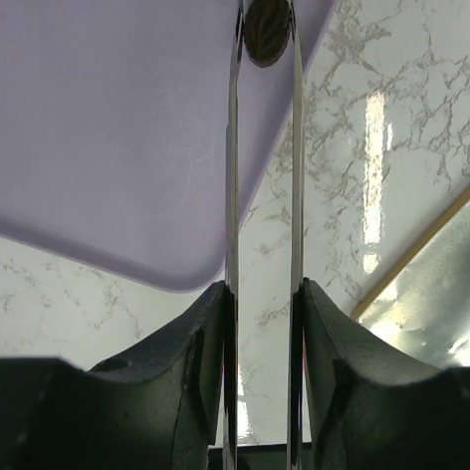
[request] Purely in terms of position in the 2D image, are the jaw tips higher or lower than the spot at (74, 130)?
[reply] lower
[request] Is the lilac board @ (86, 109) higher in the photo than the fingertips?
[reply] yes
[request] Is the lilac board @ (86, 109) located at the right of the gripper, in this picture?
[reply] no
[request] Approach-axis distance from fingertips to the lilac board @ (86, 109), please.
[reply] 12.4 cm
